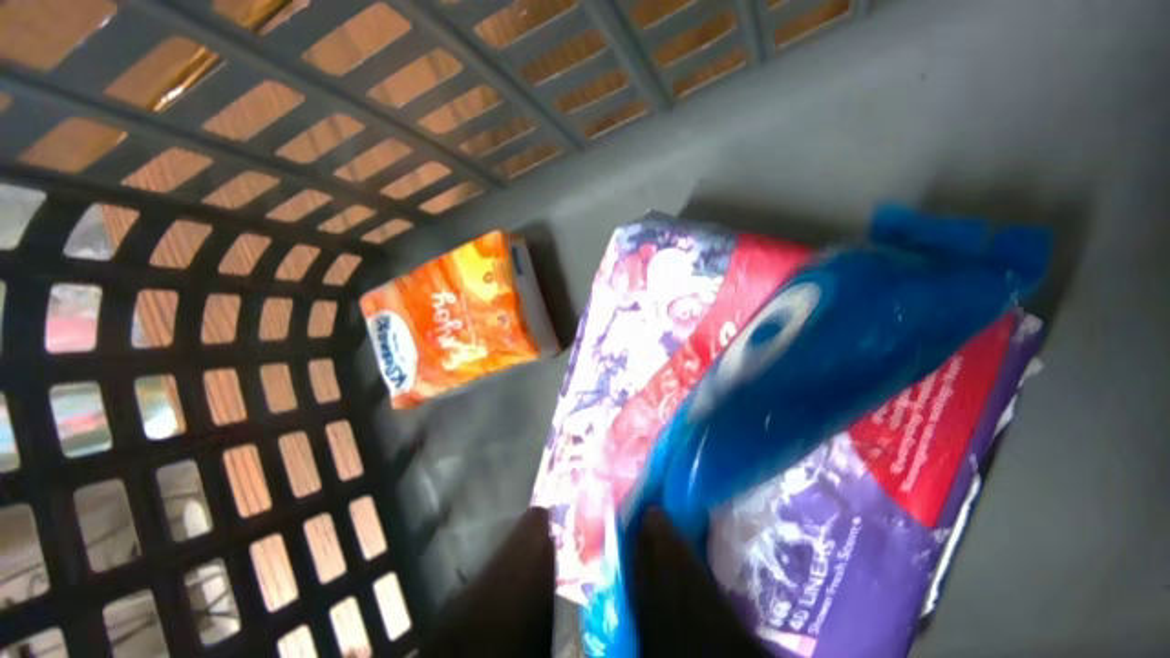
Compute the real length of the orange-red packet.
0.074 m
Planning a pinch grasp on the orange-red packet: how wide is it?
0.051 m
